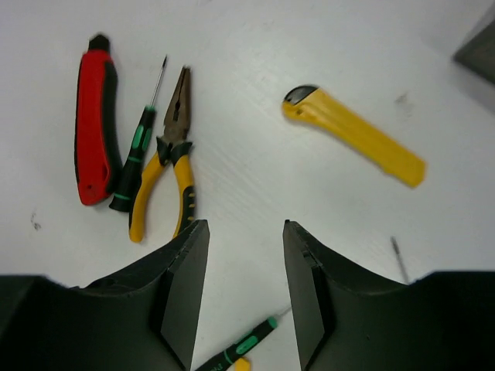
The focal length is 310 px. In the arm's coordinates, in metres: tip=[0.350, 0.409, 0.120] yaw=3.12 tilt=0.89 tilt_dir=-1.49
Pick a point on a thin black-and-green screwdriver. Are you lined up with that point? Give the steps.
Thin black-and-green screwdriver: at (129, 182)
Spot straight below the gripper: (265, 212)
Error right in the picture ≈ -0.118 m
Error up in the picture ≈ 0.027 m
Picture right, in the arm's axes = (cos(yaw), sin(yaw)) = (cos(3.12), sin(3.12)) = (-1.000, 0.022)
Picture up, in the arm's axes = (-sin(yaw), cos(yaw)) = (-0.022, -1.000)
Move = error right · picture right + error up · picture up = -0.118 · (-1.000, 0.022) + 0.027 · (-0.022, -1.000) = (0.117, -0.030) m
Goal = tip + move = (0.350, 0.409) + (0.117, -0.030) = (0.467, 0.379) m
Distance to move = √(0.117² + (-0.030)²) = 0.121 m
Lined up (within 0.02 m)? 0.121 ≥ 0.02, so no
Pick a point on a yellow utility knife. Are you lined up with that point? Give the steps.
Yellow utility knife: at (306, 103)
Spot straight below the gripper: (265, 212)
Error right in the picture ≈ 0.036 m
Error up in the picture ≈ 0.088 m
Picture right, in the arm's axes = (cos(yaw), sin(yaw)) = (cos(3.12), sin(3.12)) = (-1.000, 0.022)
Picture up, in the arm's axes = (-sin(yaw), cos(yaw)) = (-0.022, -1.000)
Move = error right · picture right + error up · picture up = 0.036 · (-1.000, 0.022) + 0.088 · (-0.022, -1.000) = (-0.038, -0.087) m
Goal = tip + move = (0.350, 0.409) + (-0.038, -0.087) = (0.312, 0.322) m
Distance to move = √((-0.038)² + (-0.087)²) = 0.095 m
Lined up (within 0.02 m)? 0.095 ≥ 0.02, so no
